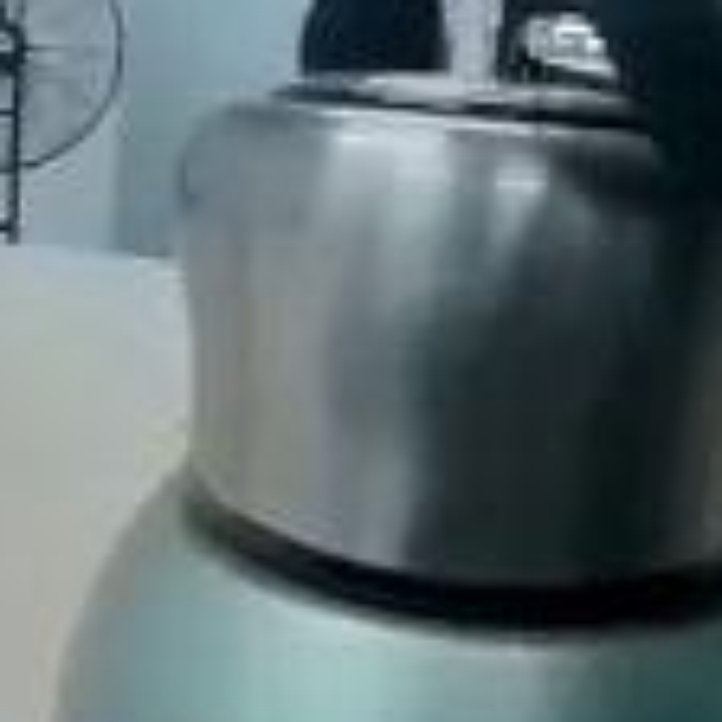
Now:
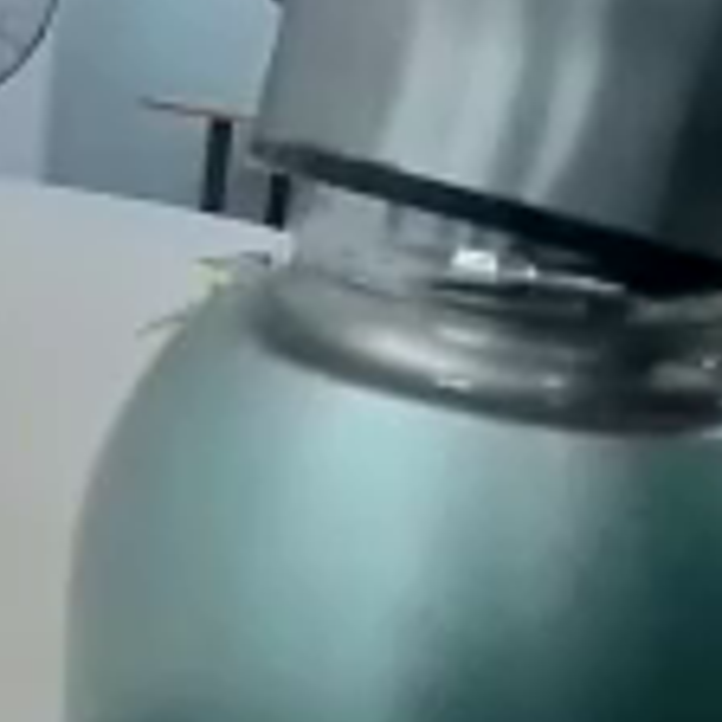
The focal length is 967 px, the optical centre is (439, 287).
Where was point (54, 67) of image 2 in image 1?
[123, 130]
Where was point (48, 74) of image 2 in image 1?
[117, 137]
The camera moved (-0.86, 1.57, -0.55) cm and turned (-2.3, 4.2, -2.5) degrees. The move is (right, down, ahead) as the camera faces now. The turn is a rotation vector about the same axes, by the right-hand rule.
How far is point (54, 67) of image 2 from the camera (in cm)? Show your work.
Match in image 1: (123, 130)
Lens distortion: too large to triangulate
Depth by eye: about 388.4 cm
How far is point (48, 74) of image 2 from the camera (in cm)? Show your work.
Match in image 1: (117, 137)
Lens distortion: too large to triangulate
Depth by eye: about 389.3 cm
